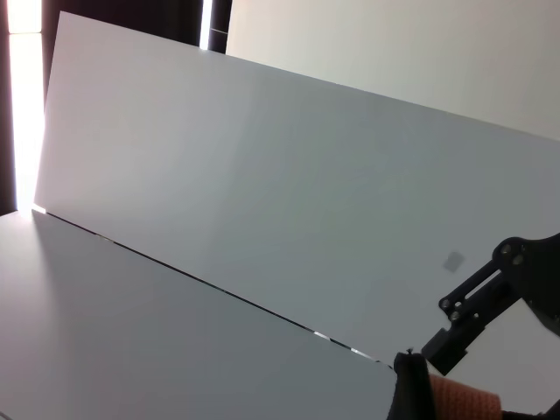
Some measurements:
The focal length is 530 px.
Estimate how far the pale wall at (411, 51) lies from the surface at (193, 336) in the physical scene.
Estimated: 145.8 cm.
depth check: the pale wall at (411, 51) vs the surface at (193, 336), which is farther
The pale wall at (411, 51), it's more distant.
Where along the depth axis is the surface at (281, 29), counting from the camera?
Around 207.0 cm.
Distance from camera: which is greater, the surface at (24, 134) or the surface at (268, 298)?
Probably the surface at (24, 134).
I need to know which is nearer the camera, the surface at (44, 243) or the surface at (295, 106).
The surface at (295, 106) is closer.
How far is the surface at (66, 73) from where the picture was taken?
Its depth is about 93.8 cm.
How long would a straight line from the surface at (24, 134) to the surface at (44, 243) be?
164.6 cm or so.
